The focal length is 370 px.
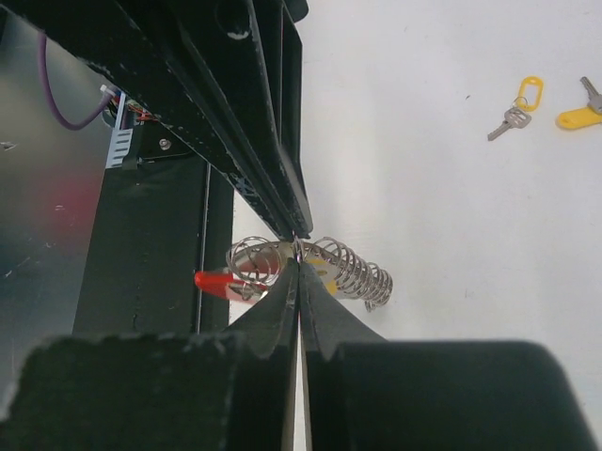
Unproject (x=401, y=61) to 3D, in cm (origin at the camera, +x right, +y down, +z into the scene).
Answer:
(12.2, -20.8, 44.9)

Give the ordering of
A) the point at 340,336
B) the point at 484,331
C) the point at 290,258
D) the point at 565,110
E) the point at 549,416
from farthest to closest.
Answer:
1. the point at 565,110
2. the point at 484,331
3. the point at 290,258
4. the point at 340,336
5. the point at 549,416

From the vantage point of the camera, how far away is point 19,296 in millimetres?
402

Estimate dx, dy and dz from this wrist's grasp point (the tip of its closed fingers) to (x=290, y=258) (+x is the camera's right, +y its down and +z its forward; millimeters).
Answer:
(-3, -6, 1)

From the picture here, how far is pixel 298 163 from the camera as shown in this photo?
14.4 cm

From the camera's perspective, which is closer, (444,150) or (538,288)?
(538,288)

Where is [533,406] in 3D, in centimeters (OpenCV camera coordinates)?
(1.9, 1.4, 3.0)

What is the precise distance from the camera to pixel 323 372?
0.043 metres

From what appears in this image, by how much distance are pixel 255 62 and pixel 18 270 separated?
0.454m

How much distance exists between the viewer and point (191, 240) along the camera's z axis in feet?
1.301

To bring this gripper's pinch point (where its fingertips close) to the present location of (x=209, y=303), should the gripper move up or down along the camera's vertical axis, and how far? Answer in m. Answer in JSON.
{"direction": "down", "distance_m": 0.057}

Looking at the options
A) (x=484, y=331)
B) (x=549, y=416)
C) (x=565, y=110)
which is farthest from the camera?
(x=565, y=110)

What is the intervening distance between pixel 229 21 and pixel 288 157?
0.052 meters

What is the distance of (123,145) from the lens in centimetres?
45.7

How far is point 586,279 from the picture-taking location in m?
0.325

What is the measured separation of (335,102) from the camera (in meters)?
0.440

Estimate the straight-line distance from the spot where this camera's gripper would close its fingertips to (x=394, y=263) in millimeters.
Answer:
227

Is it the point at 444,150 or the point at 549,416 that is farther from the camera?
the point at 444,150

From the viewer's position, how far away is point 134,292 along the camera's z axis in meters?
0.382

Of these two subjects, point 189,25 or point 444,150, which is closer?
point 189,25

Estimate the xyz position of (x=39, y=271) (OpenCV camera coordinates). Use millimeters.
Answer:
(-296, 46, 410)

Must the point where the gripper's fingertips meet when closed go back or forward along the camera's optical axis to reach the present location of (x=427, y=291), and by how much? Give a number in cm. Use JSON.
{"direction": "forward", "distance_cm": 19.3}

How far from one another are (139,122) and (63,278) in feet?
0.688

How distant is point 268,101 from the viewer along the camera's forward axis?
0.106m

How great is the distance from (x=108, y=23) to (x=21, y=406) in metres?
0.086

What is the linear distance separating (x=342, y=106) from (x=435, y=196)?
0.156 metres

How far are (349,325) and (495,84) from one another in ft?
1.428
